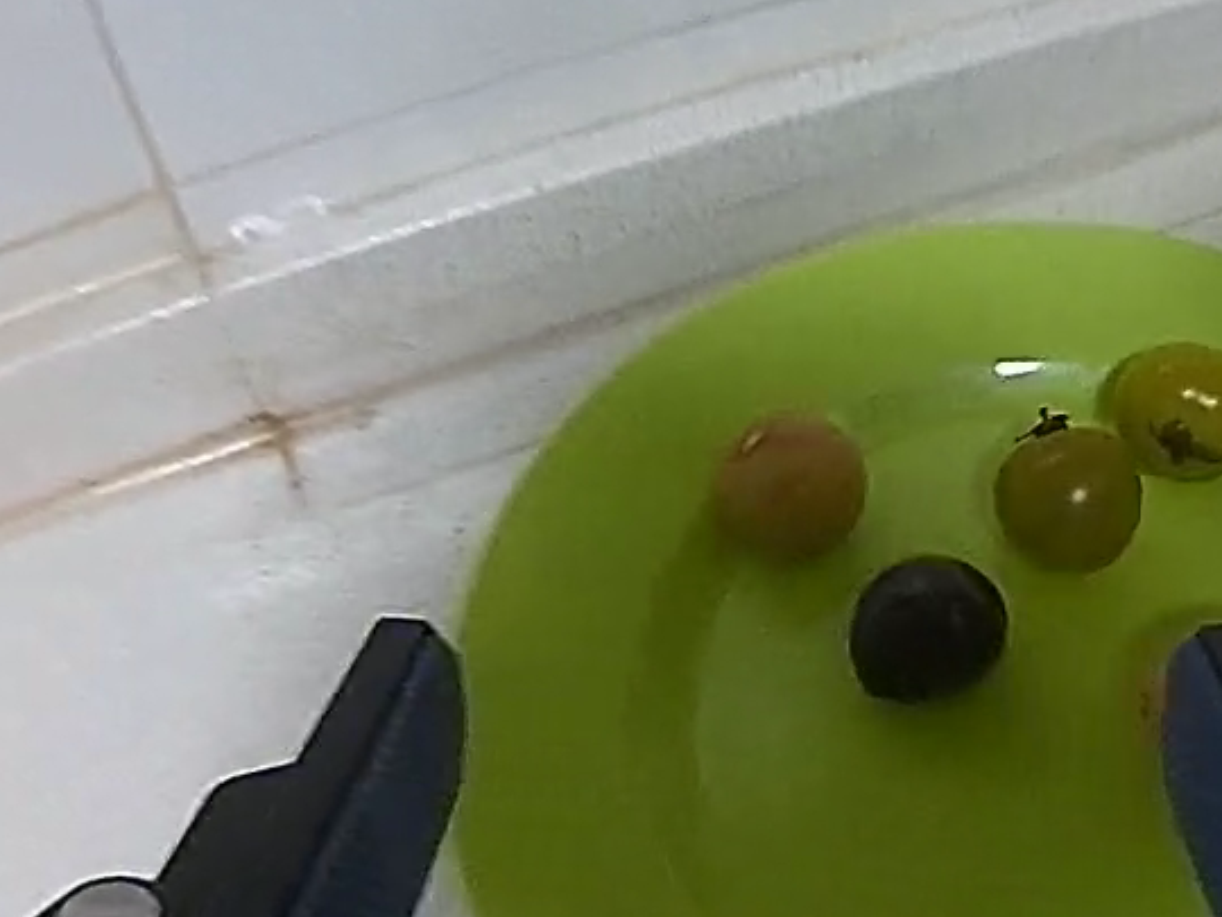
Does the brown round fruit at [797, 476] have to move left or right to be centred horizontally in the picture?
left
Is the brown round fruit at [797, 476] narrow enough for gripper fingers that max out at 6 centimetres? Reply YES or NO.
YES
